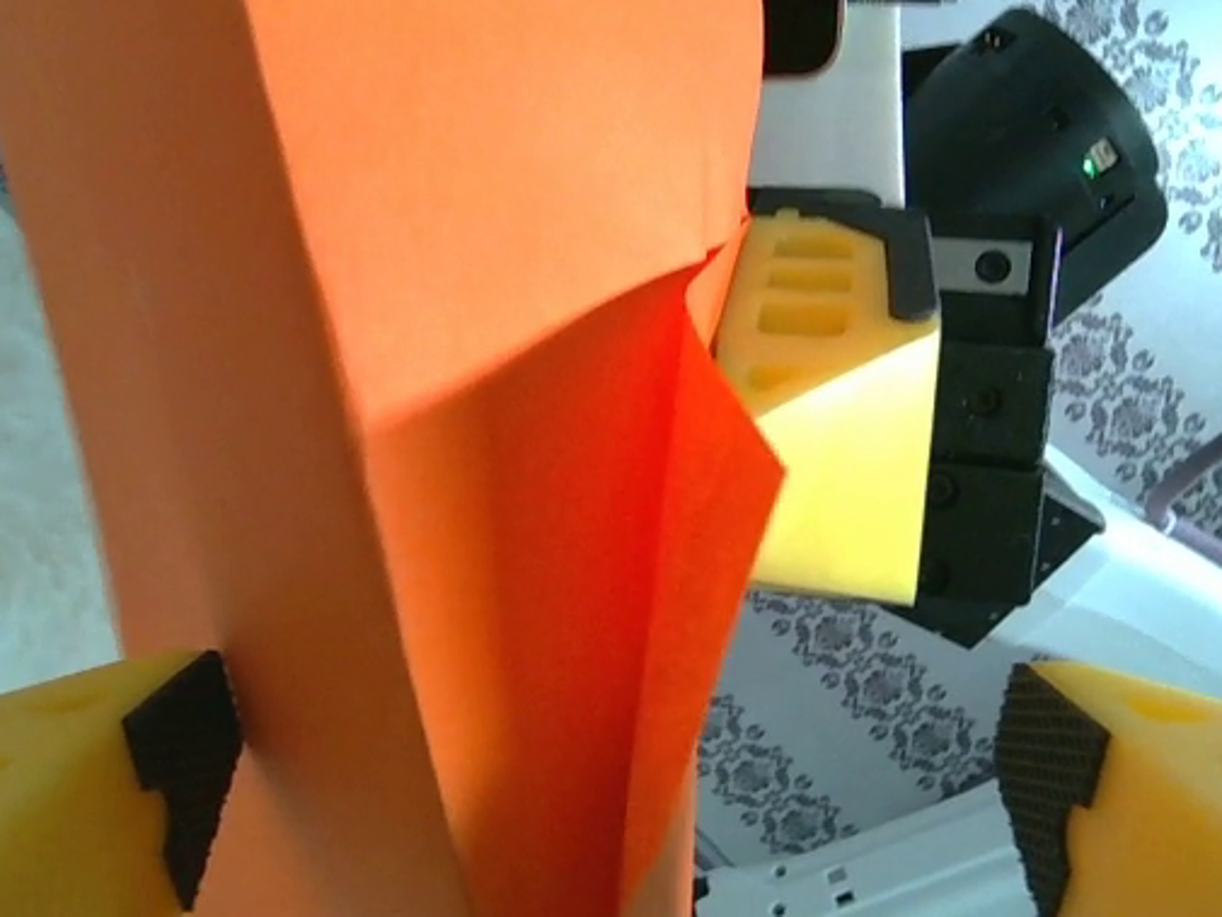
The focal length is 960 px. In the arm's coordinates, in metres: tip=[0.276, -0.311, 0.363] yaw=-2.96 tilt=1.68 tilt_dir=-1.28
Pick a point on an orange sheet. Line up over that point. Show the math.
Orange sheet: at (465, 306)
Spot straight below the gripper: (616, 703)
Gap right in the image ≈ -0.038 m
Gap up in the image ≈ -0.002 m
Image right, in the arm's axes = (cos(yaw), sin(yaw)) = (cos(-2.96), sin(-2.96)) = (-0.984, -0.181)
Image up, in the arm's axes = (-sin(yaw), cos(yaw)) = (0.181, -0.984)
Move = gap right * image right + gap up * image up = -0.038 * (-0.984, -0.181) + (-0.002) * (0.181, -0.984) = (0.037, 0.009) m
Goal = tip + move = (0.276, -0.311) + (0.037, 0.009) = (0.313, -0.302) m
Length of the move = sqrt(0.037^2 + 0.009^2) = 0.038 m
Lined up before the move (within 0.02 m)? 0.038 >= 0.02, so no
